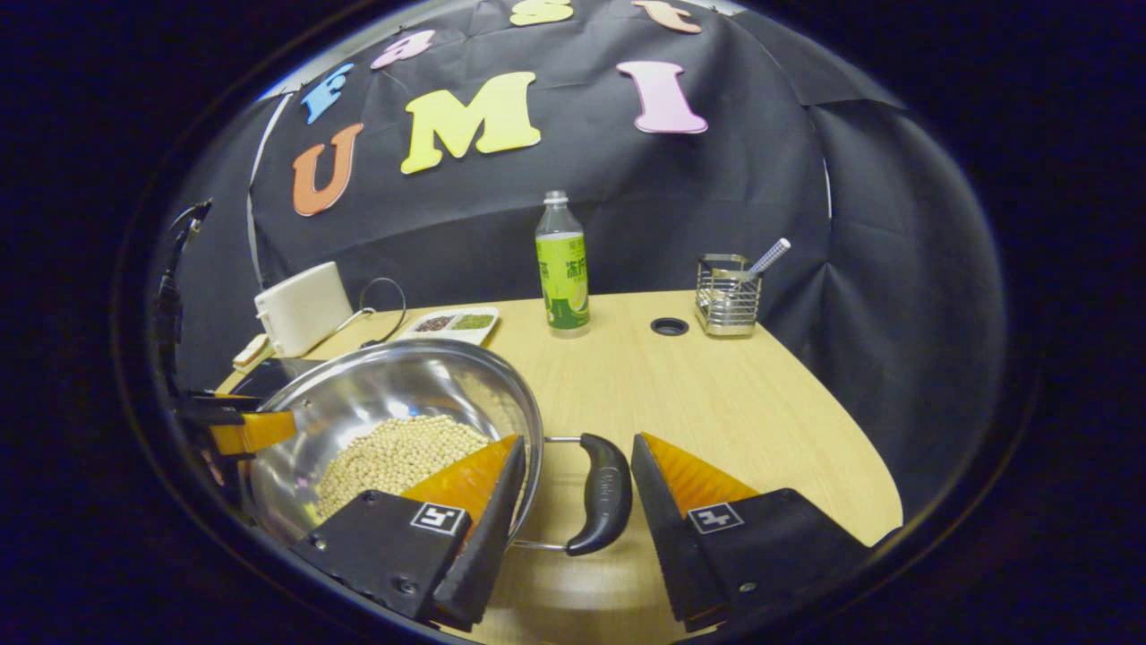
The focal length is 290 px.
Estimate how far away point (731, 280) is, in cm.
31.9
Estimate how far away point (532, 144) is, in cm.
51.0
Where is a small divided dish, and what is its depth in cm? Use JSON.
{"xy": [448, 328], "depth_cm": 42.4}
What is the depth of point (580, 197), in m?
0.559
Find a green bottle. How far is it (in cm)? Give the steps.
Location: (562, 267)
Edge pixels: (539, 266), (586, 261)
Span in pixels = √((586 − 539)² + (266 − 261)²) = 47 px
Actual span ≈ 6.0 cm
Distance from the camera = focal length × actual span ÷ span in pixels = 290 × 6.0 ÷ 47 = 37.0 cm
